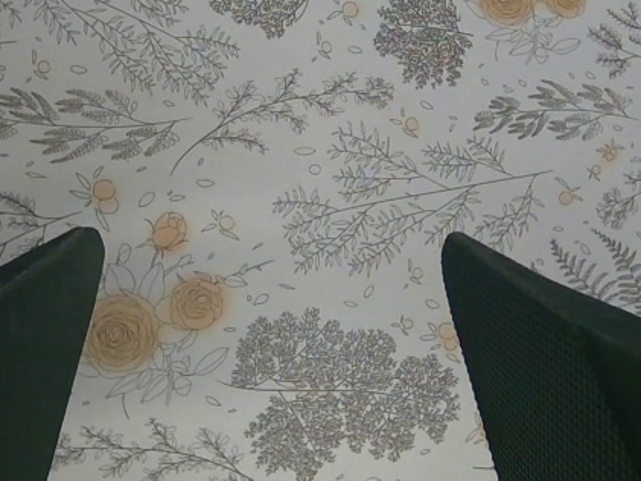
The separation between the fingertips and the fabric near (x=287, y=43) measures 19.3 centimetres.
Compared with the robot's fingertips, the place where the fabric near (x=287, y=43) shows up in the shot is higher.
